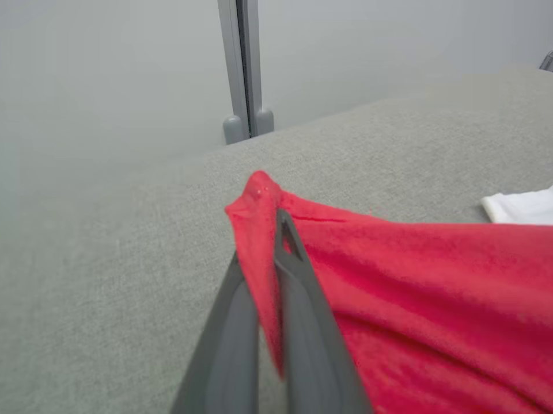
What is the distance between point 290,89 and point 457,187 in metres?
0.435

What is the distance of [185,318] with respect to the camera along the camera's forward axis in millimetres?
156

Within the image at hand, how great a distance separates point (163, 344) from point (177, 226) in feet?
0.278

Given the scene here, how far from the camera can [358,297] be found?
13.5 centimetres

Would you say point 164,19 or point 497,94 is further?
point 164,19

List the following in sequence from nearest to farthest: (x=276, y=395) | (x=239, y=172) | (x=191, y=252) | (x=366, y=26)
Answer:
(x=276, y=395) < (x=191, y=252) < (x=239, y=172) < (x=366, y=26)

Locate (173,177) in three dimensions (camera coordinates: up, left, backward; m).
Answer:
(0.027, 0.095, -0.258)

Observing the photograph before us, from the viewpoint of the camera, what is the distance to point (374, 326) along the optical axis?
0.433 ft

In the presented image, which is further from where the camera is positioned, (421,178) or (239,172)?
(239,172)

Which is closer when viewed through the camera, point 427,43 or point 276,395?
point 276,395

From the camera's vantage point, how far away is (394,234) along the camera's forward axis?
0.468ft

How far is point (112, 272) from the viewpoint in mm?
182

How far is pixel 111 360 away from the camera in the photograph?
0.143 meters

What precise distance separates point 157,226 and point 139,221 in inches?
0.71

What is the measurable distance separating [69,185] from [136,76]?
236mm

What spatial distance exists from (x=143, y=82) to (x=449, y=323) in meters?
0.500

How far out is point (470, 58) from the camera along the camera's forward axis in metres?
0.723

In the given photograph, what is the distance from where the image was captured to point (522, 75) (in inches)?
15.18

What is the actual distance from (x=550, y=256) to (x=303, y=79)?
0.525 m

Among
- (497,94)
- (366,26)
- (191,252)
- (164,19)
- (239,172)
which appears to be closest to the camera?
(191,252)

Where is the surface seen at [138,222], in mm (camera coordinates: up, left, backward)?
(-12, 106, -216)

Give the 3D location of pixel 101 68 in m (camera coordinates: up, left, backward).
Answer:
(0.207, 0.260, -0.406)

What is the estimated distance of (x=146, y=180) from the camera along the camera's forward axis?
0.262m
